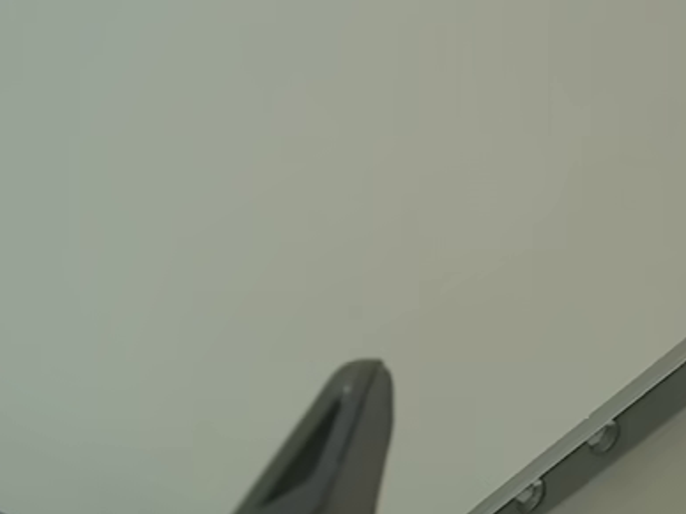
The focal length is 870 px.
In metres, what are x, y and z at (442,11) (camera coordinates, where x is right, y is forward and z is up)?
(0.068, 0.584, 0.164)

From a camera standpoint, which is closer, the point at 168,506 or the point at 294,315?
the point at 294,315

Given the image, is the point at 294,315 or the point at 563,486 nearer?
the point at 294,315

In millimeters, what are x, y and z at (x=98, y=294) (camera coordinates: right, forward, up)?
(-184, 722, -30)

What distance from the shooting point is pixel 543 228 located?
2.162 feet

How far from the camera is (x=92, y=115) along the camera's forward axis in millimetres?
646

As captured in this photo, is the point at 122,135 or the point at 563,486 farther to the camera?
the point at 563,486

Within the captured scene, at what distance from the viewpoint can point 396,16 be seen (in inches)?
23.23

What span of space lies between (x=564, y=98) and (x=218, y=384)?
37.5 cm

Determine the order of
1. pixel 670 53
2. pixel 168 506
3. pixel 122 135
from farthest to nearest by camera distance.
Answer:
pixel 168 506 → pixel 122 135 → pixel 670 53

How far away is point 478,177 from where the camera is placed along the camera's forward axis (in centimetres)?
64.3

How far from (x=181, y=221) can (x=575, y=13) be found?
0.33 meters

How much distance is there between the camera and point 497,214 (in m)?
0.66

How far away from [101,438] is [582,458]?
17.83 inches

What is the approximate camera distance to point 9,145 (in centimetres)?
66.2

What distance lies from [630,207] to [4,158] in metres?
0.45

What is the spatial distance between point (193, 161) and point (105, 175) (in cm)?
6.4

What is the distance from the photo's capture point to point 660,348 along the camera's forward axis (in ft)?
2.32

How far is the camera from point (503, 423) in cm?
76.1

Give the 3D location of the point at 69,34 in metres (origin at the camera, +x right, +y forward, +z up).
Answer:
(-0.171, 0.617, 0.143)

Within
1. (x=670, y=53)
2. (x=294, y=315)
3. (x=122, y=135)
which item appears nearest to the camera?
(x=670, y=53)

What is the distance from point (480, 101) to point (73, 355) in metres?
0.39

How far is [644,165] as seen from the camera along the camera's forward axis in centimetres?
62.4
